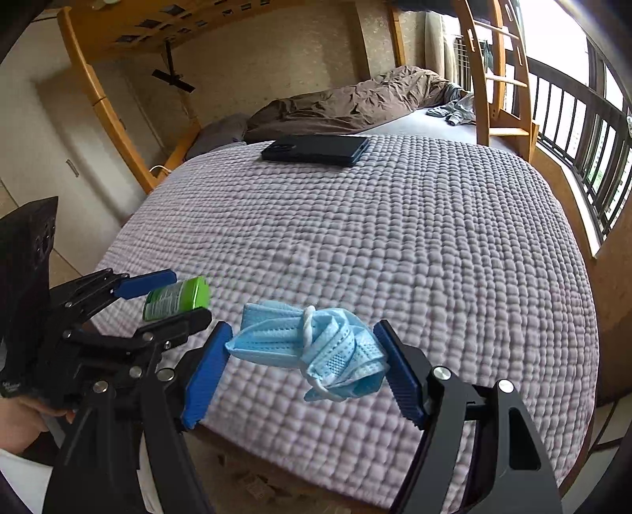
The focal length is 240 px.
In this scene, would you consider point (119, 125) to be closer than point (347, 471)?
No

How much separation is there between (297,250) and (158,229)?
9.37 inches

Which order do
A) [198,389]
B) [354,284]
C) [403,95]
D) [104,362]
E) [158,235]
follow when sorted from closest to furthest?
[198,389] → [104,362] → [354,284] → [158,235] → [403,95]

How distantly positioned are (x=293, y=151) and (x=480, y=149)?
0.280 m

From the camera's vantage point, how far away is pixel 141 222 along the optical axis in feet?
1.167

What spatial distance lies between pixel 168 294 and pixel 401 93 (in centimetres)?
186.4

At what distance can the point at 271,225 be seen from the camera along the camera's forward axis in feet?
0.828

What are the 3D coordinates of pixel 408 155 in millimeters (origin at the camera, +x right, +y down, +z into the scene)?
(136, -144, 276)

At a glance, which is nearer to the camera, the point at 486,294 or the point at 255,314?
the point at 255,314

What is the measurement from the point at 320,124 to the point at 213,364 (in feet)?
4.618

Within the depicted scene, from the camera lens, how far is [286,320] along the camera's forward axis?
0.369 feet

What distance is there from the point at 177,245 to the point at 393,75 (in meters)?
2.099

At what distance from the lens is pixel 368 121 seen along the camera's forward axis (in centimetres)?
121.5

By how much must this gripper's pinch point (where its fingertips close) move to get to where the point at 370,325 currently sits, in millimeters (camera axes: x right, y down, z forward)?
(45, 5, 34)

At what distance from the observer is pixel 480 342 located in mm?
131

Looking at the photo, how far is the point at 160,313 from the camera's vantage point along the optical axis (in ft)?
0.508

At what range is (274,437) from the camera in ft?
0.427

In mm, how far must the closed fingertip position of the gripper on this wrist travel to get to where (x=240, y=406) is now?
79

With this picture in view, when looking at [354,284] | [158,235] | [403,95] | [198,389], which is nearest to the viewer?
[198,389]

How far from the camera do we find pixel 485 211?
19.5 cm

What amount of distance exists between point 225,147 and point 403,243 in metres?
1.353

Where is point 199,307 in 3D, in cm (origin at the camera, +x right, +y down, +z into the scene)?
(-7.0, 2.8, 15.2)

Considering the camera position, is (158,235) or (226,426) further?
(158,235)

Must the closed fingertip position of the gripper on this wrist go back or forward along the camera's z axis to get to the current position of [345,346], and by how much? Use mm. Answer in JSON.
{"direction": "back", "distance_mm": 34}

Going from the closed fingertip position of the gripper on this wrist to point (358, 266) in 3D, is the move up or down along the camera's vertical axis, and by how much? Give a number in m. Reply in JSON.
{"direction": "up", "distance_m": 0.036}

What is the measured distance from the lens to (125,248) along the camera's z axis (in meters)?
0.319

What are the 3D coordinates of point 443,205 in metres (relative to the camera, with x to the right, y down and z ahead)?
(0.139, -0.061, 0.212)
